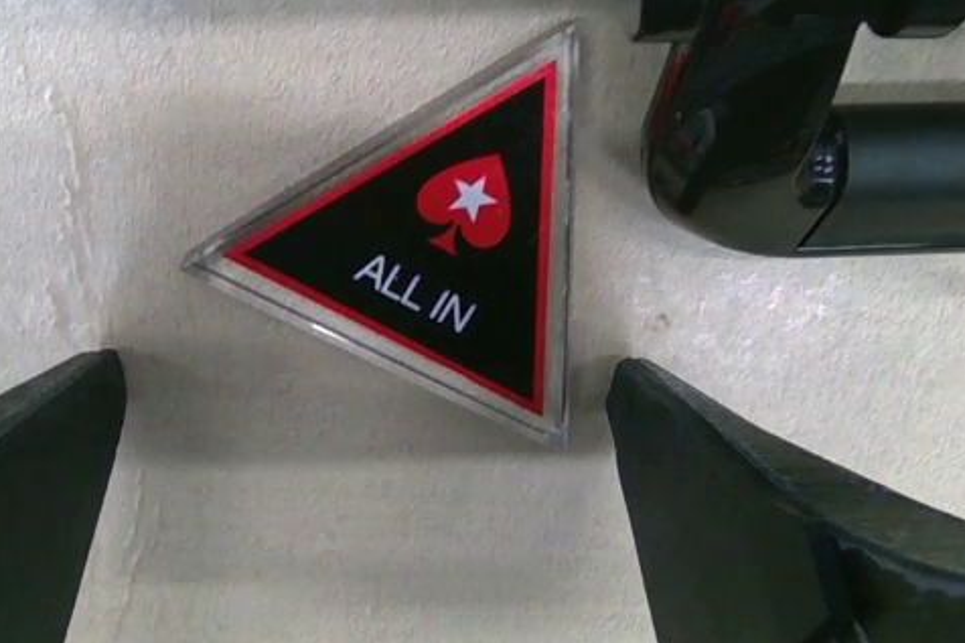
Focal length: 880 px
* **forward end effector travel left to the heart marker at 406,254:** 1.0 cm
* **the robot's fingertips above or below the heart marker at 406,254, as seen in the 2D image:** below
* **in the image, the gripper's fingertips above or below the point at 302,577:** above
